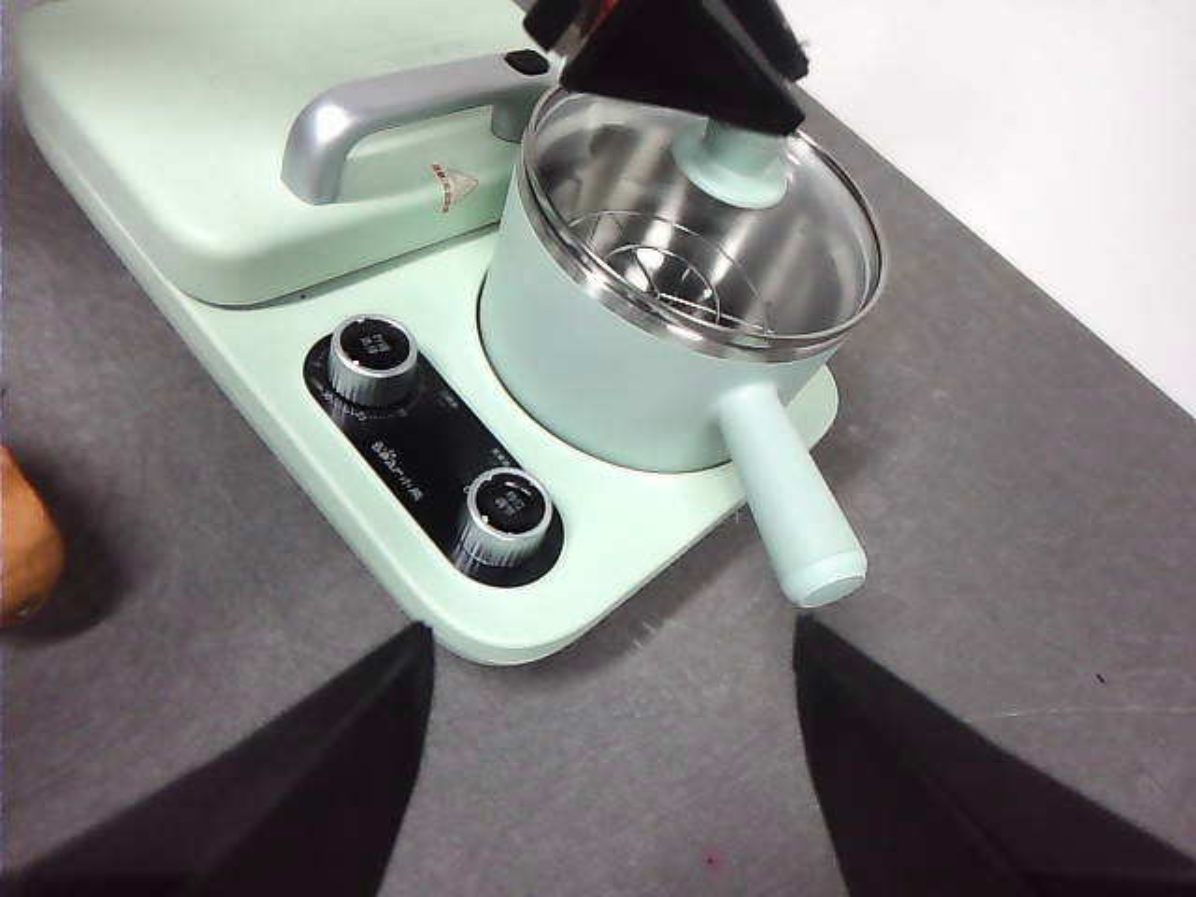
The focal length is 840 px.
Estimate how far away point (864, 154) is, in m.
0.71
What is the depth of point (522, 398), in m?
0.36
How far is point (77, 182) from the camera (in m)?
0.36
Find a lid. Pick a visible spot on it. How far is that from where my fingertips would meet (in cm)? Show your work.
Where the fingertips would meet: at (619, 648), depth ≈ 12.3 cm
Lid: at (770, 271), depth ≈ 40.2 cm
Ahead = object depth - fingertip depth = 40.2 - 12.3 = 27.9 cm
Right of the fingertips ≈ 7.4 cm
Down from the fingertips ≈ -11.3 cm
Total distance = sqrt(ahead^2 + right^2 + down^2) = sqrt(27.9^2 + 7.4^2 + (-11.3)^2) = 31.0 cm
